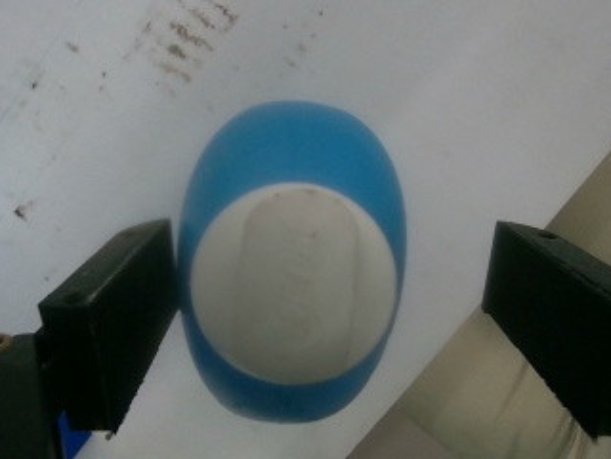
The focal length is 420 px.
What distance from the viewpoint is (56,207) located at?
24.4cm

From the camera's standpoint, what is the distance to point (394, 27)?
0.242 metres

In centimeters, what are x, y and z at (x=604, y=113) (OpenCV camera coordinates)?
(17.9, -6.9, 25.4)

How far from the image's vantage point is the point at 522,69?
248mm

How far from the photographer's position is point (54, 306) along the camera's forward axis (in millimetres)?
66

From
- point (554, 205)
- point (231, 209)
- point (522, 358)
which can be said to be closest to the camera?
point (231, 209)

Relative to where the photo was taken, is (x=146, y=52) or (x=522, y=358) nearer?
(x=146, y=52)

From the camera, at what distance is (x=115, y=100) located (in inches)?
9.39

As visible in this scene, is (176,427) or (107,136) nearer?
(107,136)

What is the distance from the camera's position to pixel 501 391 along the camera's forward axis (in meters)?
0.382

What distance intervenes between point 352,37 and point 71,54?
0.163 meters

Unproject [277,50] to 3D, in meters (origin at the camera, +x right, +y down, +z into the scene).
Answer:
(-0.016, -0.104, 0.240)

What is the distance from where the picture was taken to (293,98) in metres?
0.243

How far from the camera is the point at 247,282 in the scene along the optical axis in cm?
6.2

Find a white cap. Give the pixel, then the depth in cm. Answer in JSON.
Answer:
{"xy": [291, 287], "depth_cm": 6.2}

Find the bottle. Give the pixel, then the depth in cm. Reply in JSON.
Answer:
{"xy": [296, 144], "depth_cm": 8.4}

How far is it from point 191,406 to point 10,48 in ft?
0.790

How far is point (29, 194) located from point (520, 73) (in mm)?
302

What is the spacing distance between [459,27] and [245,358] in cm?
24.6
